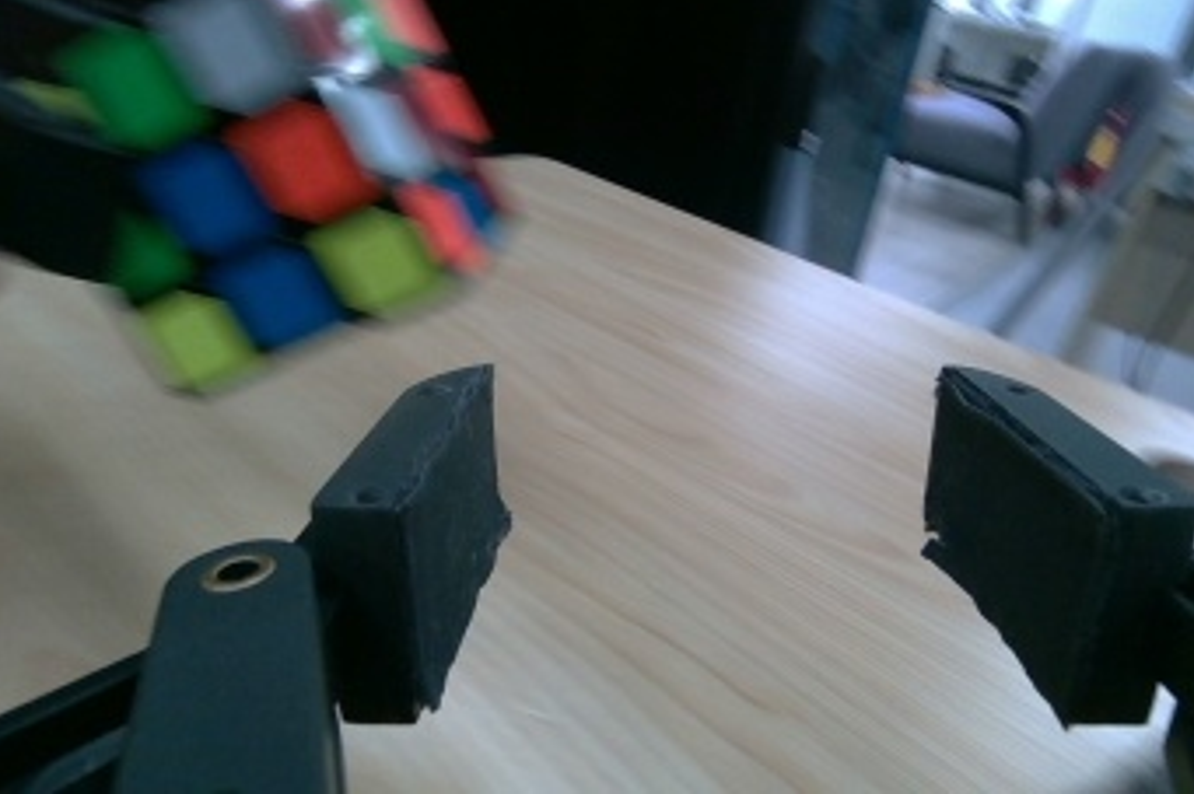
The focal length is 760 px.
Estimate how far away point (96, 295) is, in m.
0.360
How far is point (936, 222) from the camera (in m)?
3.140
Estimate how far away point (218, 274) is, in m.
0.126
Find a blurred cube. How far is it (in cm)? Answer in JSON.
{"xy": [274, 183], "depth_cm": 12.1}
